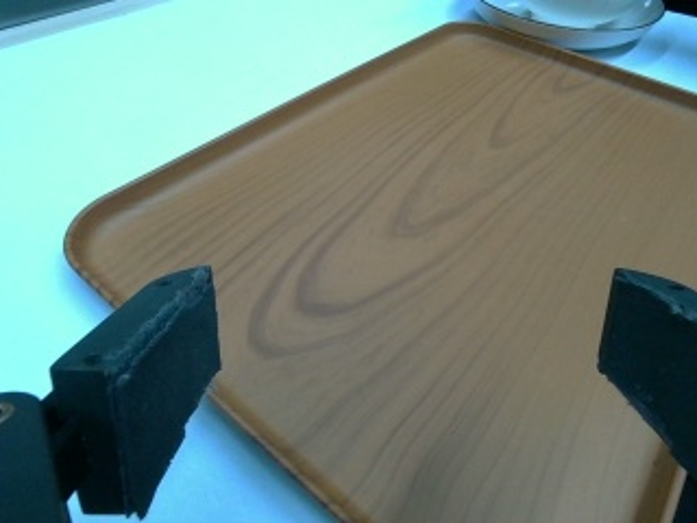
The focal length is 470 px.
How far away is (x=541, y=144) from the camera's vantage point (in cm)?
30.2

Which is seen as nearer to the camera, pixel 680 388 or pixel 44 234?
pixel 680 388

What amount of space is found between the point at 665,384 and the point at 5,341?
232 mm

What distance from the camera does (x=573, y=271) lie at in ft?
0.75

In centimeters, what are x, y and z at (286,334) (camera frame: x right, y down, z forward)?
(-2.6, 3.1, 20.4)

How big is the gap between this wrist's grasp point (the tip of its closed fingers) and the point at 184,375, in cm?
5.4

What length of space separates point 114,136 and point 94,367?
0.28 m

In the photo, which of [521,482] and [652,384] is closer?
[652,384]

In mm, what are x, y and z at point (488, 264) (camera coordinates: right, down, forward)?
(70, 2, 232)

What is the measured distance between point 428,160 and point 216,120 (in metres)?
0.14

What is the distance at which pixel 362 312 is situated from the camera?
211mm

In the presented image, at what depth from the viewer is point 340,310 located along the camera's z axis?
21.2 centimetres

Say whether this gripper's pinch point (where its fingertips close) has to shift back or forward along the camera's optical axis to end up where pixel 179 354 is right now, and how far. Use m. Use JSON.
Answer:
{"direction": "back", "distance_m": 0.032}

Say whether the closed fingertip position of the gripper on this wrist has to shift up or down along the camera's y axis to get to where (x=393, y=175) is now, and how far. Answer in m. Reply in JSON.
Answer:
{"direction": "up", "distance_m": 0.058}

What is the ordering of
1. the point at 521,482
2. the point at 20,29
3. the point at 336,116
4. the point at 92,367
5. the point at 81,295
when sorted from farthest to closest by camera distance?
the point at 20,29, the point at 336,116, the point at 81,295, the point at 521,482, the point at 92,367

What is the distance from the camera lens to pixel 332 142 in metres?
0.30

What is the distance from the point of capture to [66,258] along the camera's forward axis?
8.55 inches

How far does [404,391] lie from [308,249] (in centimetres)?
8.7

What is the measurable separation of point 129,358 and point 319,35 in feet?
1.32

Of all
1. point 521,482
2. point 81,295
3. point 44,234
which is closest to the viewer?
point 521,482

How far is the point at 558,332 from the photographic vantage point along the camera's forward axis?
20.5 cm

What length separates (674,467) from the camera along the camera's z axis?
0.16 meters

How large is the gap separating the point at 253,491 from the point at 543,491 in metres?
0.10

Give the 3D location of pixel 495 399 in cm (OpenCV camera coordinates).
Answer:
(5.8, 5.5, 18.4)

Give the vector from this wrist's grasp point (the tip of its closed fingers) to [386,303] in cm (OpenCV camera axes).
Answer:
(0.3, 1.2, 10.2)

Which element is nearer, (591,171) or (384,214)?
(384,214)

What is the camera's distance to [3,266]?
0.750ft
